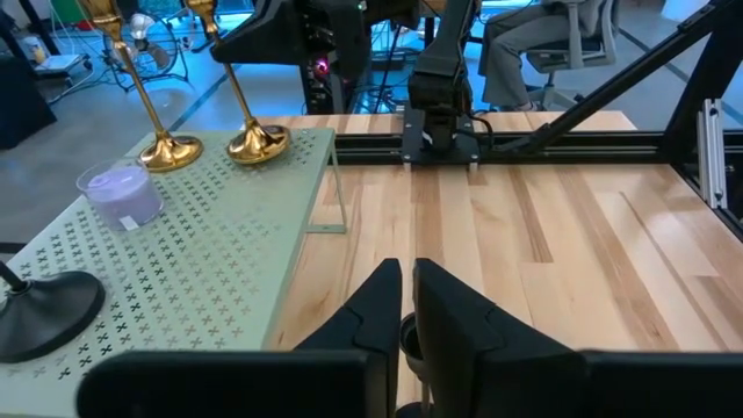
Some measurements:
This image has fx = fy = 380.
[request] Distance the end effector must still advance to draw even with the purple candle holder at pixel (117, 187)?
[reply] Approx. 20.2 centimetres
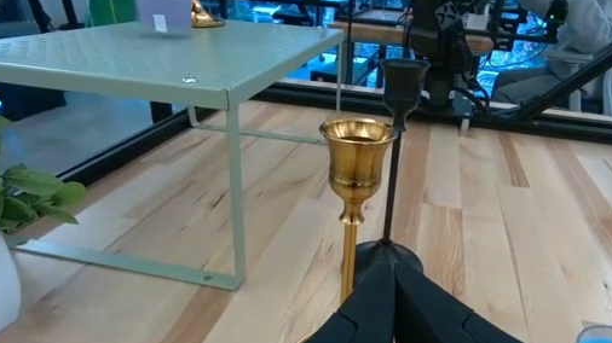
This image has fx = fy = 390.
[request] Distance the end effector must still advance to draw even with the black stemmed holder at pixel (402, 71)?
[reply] Approx. 17.3 centimetres
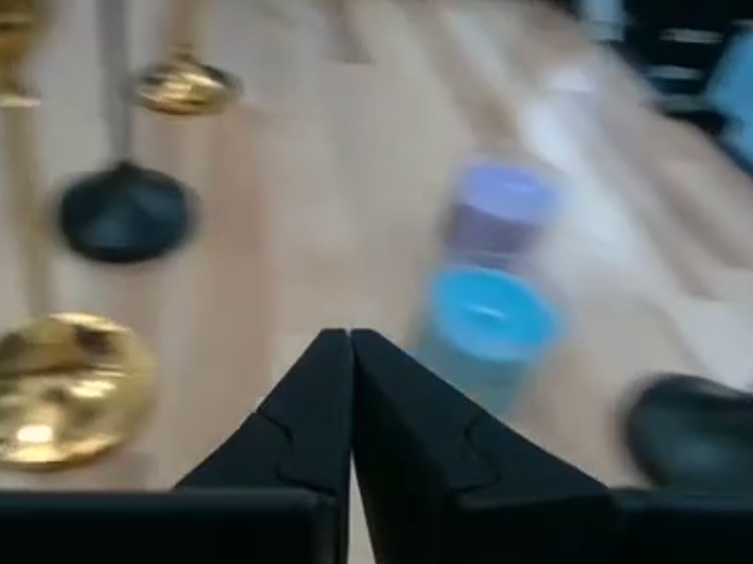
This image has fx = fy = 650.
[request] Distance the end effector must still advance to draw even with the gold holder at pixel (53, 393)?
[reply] Approx. 10.1 centimetres
